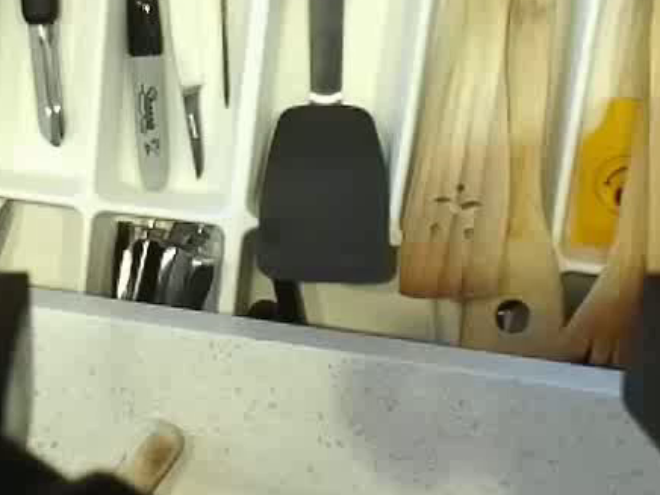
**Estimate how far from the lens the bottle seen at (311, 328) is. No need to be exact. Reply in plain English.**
I don't see any bottle in this image.

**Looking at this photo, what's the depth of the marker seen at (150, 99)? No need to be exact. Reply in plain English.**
The marker seen at (150, 99) sits about 70cm away.

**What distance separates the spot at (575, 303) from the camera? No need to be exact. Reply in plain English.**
Somewhere near 69cm.

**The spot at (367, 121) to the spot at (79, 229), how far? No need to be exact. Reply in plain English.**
I'd say 20cm.

